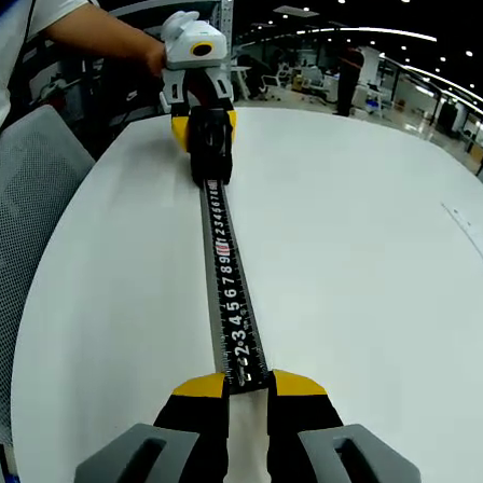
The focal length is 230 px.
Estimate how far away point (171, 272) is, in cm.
16.8
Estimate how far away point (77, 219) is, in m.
0.21
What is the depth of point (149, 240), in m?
0.19
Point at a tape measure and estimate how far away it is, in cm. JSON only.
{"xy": [233, 323], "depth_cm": 13.9}
